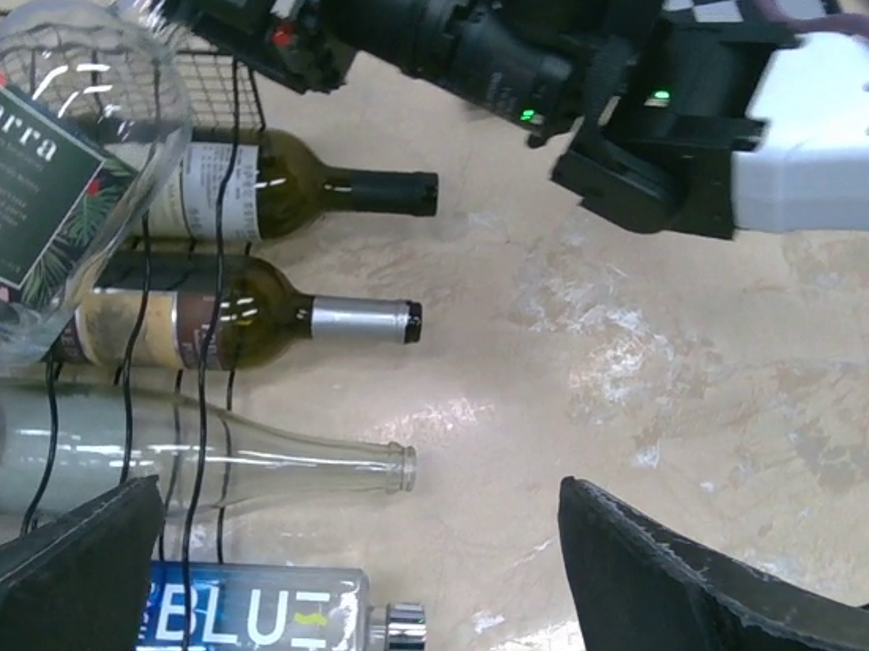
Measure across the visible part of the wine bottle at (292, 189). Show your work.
True size ≈ 6.1 cm
Edges: (291, 231), (294, 135)
Size in the image = sqrt((294 - 291)^2 + (231 - 135)^2) = 96 px
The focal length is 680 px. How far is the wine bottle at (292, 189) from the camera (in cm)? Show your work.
Distance from the camera = focal length * true size / size in the image = 680 * 6.1 / 96 = 43.2 cm
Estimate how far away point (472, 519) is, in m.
0.465
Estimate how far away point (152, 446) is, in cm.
40.3
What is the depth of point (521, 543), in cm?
46.3
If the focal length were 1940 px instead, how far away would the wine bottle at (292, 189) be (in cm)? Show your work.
Distance from the camera = focal length * true size / size in the image = 1940 * 6.1 / 96 = 123.3 cm
